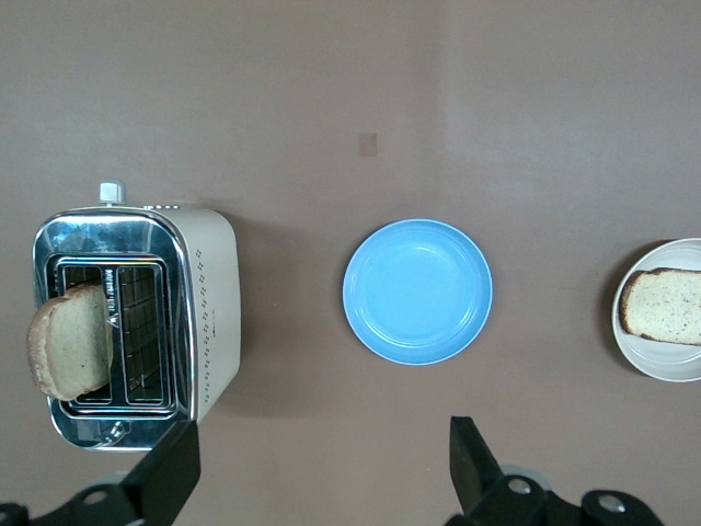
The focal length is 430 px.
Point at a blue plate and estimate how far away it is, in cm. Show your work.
Position in the image: (417, 284)
Opposite edges: (343, 292), (492, 292)
Span in pixels = 492 - 343 = 149 px
Physical span ~ 19.9 cm
Distance from the camera = focal length * physical span / span in pixels = 430 * 19.9 / 149 = 57.4 cm
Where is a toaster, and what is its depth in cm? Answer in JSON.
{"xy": [164, 262], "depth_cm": 39.9}
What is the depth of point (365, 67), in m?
0.543
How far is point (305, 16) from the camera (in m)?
0.534
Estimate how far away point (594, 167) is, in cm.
55.8
